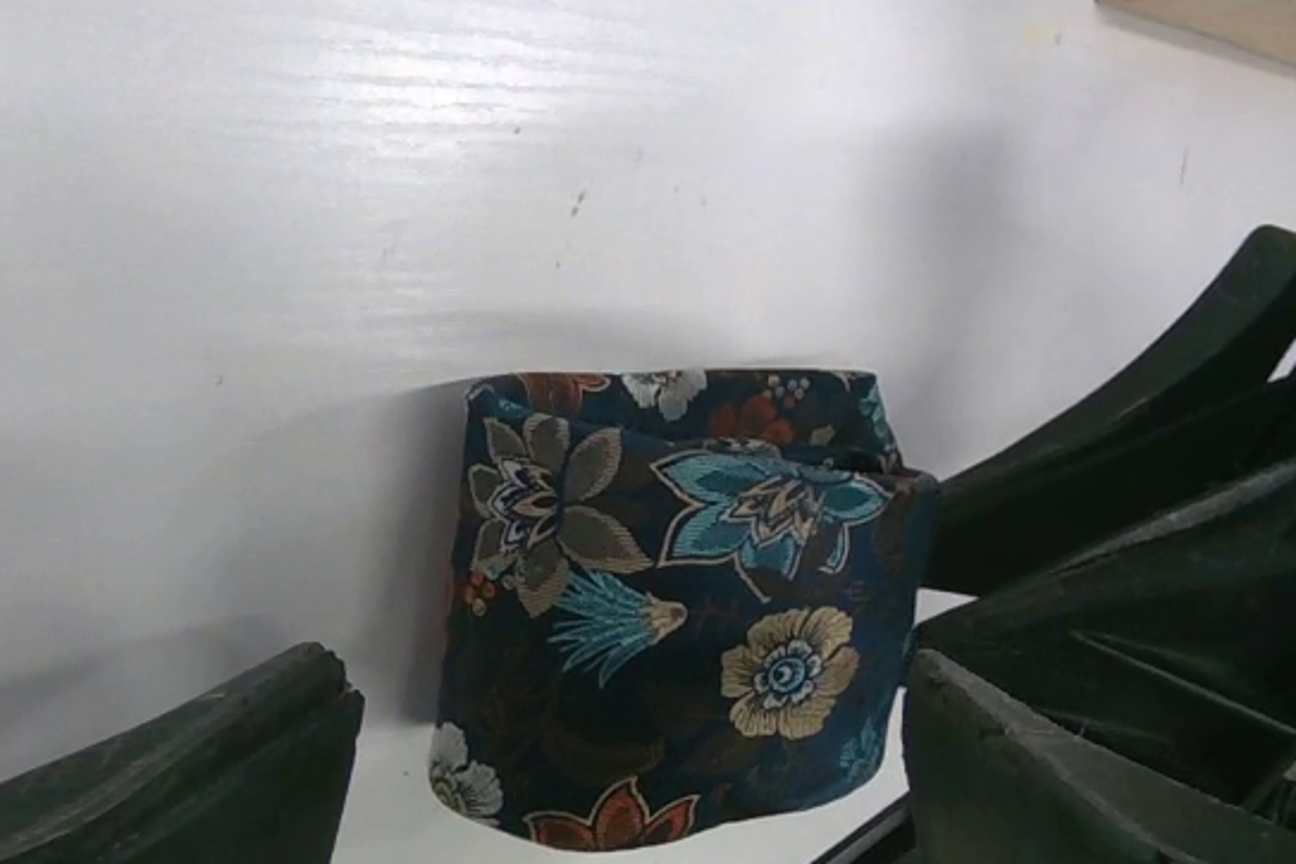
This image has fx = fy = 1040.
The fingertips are 2 inches off the table.
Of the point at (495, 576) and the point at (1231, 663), the point at (495, 576) is lower.
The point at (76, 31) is 0 inches above the table.
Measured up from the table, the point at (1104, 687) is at 3 inches.
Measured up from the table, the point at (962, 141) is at 0 inches.
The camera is 6 inches above the table.
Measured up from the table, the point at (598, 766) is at 2 inches.
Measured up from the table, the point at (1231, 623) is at 4 inches.
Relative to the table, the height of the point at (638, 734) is 2 inches.
